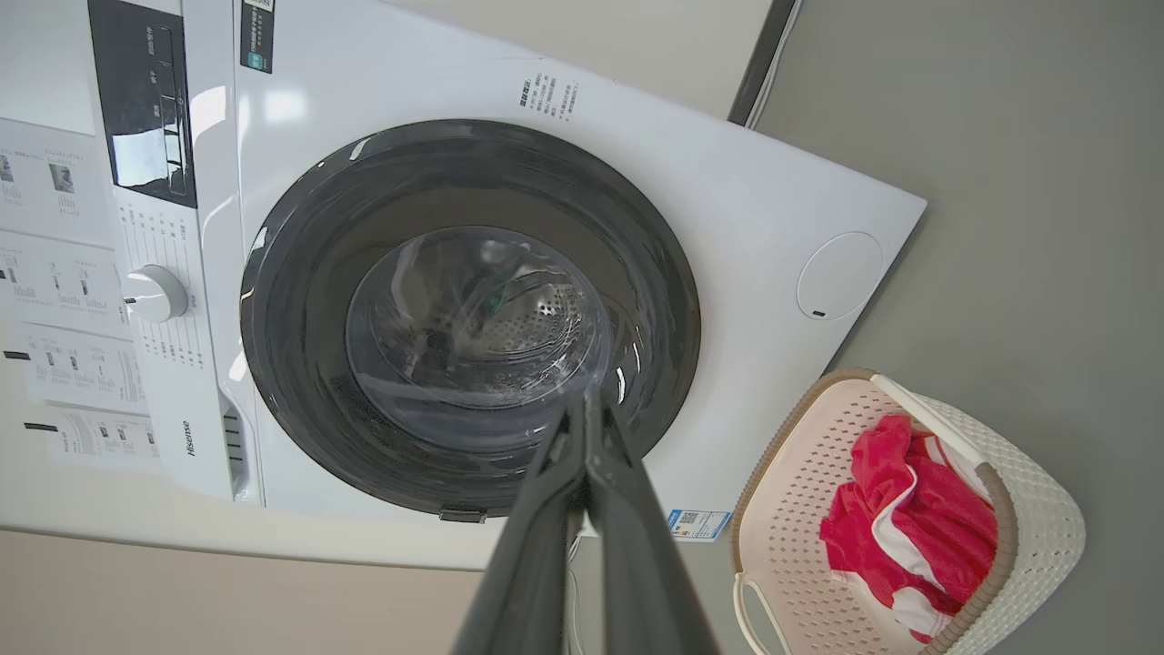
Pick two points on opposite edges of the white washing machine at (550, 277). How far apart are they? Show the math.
Actual size ≈ 85.4 cm
Edge pixels: (123, 234), (861, 309)
Size in the image = √((861 - 123)² + (309 - 234)²) = 742 px
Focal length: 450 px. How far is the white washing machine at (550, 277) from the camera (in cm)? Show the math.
Distance from the camera = focal length · actual size / size in the image = 450 · 85.4 / 742 = 51.8 cm
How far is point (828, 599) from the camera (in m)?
0.52
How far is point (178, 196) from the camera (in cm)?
44.4
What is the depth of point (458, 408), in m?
0.61
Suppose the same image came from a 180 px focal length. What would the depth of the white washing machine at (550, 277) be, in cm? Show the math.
Distance from the camera = focal length · actual size / size in the image = 180 · 85.4 / 742 = 20.7 cm
